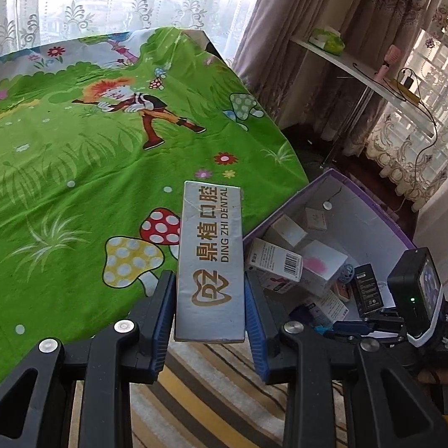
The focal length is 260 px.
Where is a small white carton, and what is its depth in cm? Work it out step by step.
Position in the image: (210, 282)
Endpoints: (178, 260), (243, 263)
Apparent size = √((243 - 178)² + (263 - 260)²) = 65 px
Physical size ≈ 2.9 cm
Depth = focal length × physical size / apparent size = 260 × 2.9 / 65 = 11.6 cm
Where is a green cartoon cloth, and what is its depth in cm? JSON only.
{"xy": [37, 166], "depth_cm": 29.0}
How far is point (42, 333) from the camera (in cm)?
17.7
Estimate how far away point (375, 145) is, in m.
1.444
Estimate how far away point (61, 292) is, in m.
0.206
